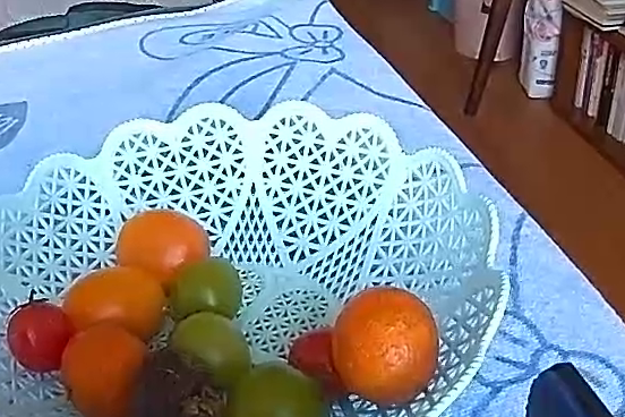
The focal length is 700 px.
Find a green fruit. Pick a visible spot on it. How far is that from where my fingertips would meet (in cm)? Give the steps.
Where the fingertips would meet: at (247, 371), depth ≈ 12.9 cm
Green fruit: at (276, 410), depth ≈ 21.8 cm
Forward = object depth - fingertip depth = 21.8 - 12.9 = 8.9 cm
Right of the fingertips ≈ 1.0 cm
Down from the fingertips ≈ 3.9 cm
Total distance = √(forward² + right² + down²) = √(8.9² + 1.0² + 3.9²) = 9.8 cm
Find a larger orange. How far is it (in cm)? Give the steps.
Position in the image: (387, 330)
Edge pixels: (386, 287), (386, 406)
Apparent span = 406 - 287 = 119 px
True span ≈ 3.9 cm
Depth = focal length × true span / apparent span = 700 × 3.9 / 119 = 22.9 cm
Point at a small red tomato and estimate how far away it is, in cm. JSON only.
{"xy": [37, 334], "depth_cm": 25.6}
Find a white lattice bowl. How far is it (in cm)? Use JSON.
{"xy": [250, 162], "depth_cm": 34.1}
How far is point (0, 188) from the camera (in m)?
0.405
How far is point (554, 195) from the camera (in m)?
1.542
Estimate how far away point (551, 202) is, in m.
1.516
